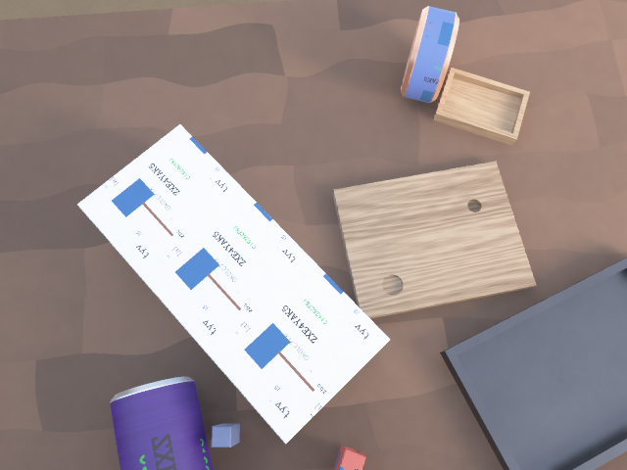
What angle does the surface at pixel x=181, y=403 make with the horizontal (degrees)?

49

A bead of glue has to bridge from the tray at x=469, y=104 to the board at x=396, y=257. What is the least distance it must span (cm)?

2.9

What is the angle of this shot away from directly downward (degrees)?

17

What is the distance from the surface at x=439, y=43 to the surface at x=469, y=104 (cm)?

9.2

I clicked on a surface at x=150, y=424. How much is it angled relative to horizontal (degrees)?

4

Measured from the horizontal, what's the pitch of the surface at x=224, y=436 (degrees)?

1

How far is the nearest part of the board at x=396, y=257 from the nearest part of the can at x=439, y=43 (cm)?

6.8

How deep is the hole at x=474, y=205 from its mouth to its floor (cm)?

0.8

